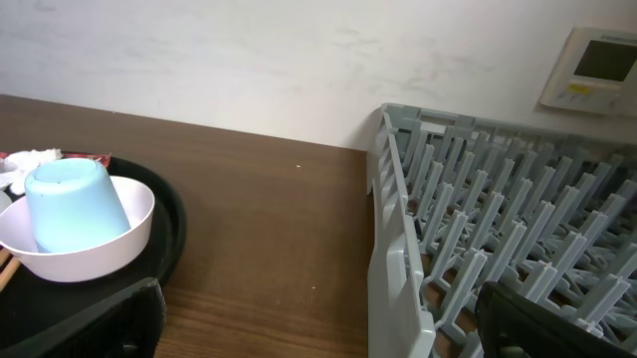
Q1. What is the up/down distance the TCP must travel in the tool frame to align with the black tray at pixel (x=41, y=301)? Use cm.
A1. down 13.4

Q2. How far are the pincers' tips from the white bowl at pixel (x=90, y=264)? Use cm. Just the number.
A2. 26.7

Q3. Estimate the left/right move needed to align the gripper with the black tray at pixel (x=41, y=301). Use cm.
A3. left 22.9

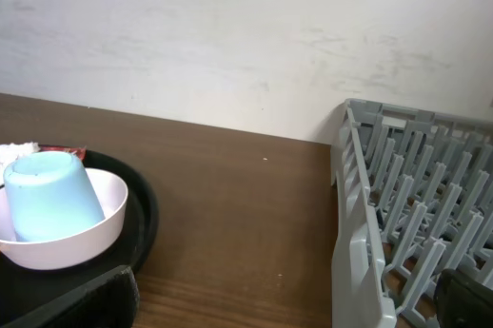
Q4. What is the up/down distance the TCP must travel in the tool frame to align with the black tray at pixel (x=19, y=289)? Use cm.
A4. down 13.4

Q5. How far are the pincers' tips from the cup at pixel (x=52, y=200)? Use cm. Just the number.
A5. 26.0

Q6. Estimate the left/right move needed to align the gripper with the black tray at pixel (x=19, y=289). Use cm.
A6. left 22.9

